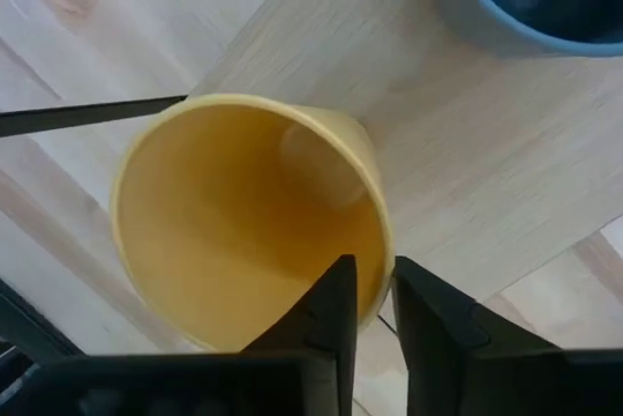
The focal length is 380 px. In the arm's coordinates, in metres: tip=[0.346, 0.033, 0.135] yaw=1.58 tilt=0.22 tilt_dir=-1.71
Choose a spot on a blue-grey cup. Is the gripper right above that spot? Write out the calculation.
Blue-grey cup: pixel (518, 28)
Where the gripper would land: (407, 184)
Gap right in the picture ≈ 0.030 m
Gap up in the picture ≈ 0.064 m
Picture right, in the arm's axes = (cos(yaw), sin(yaw)) = (cos(1.58), sin(1.58)) = (-0.009, 1.000)
Picture up, in the arm's axes = (-sin(yaw), cos(yaw)) = (-1.000, -0.009)
Move = gap right × picture right + gap up × picture up = 0.030 × (-0.009, 1.000) + 0.064 × (-1.000, -0.009) = (-0.064, 0.029) m
Target = tip + move = (0.346, 0.033) + (-0.064, 0.029) = (0.282, 0.062) m
Distance to move = √((-0.064)² + 0.029²) = 0.070 m
Lined up (within 0.02 m)? 0.070 ≥ 0.02, so no
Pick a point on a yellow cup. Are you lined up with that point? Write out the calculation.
Yellow cup: pixel (247, 201)
Where the gripper would land: (407, 184)
Gap right in the picture ≈ -0.066 m
Gap up in the picture ≈ 0.001 m
Picture right, in the arm's axes = (cos(yaw), sin(yaw)) = (cos(1.58), sin(1.58)) = (-0.009, 1.000)
Picture up, in the arm's axes = (-sin(yaw), cos(yaw)) = (-1.000, -0.009)
Move = gap right × picture right + gap up × picture up = -0.066 × (-0.009, 1.000) + 0.001 × (-1.000, -0.009) = (0.000, -0.066) m
Target = tip + move = (0.346, 0.033) + (0.000, -0.066) = (0.346, -0.033) m
Distance to move = √(0.000² + (-0.066)²) = 0.066 m
Lined up (within 0.02 m)? 0.066 ≥ 0.02, so no
